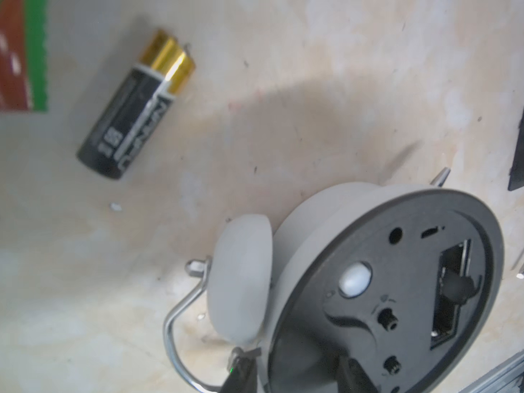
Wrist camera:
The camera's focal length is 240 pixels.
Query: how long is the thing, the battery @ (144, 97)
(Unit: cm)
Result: 4.7 cm
